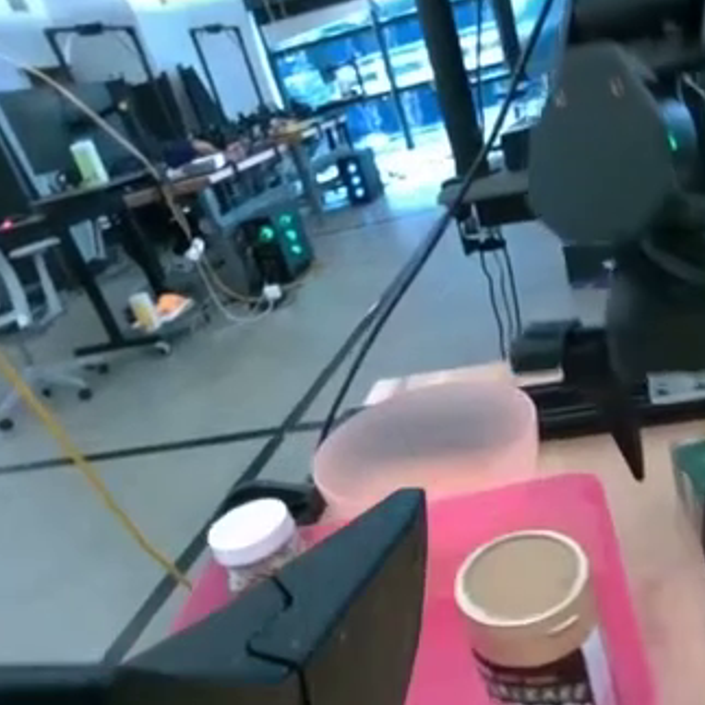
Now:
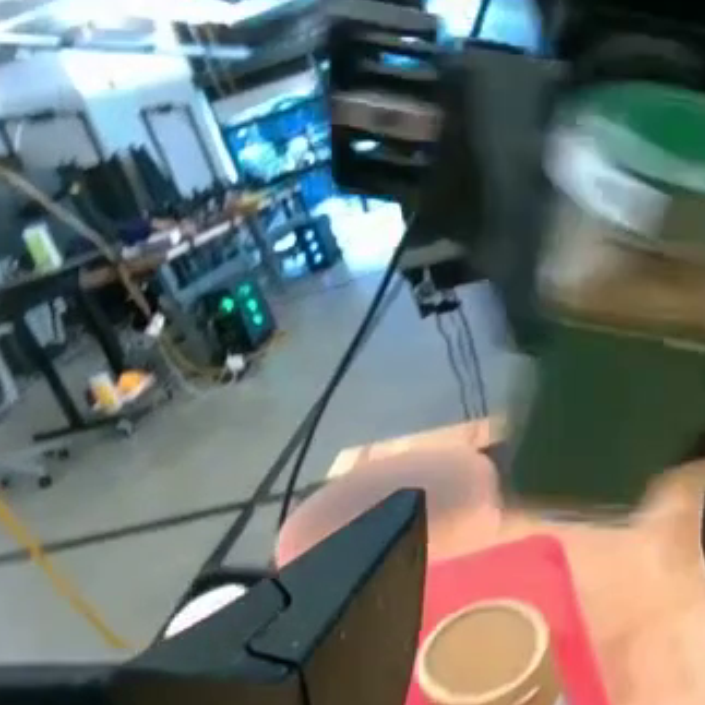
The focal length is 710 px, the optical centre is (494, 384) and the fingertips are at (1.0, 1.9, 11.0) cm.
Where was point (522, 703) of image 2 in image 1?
[560, 630]
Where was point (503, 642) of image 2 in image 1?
[542, 570]
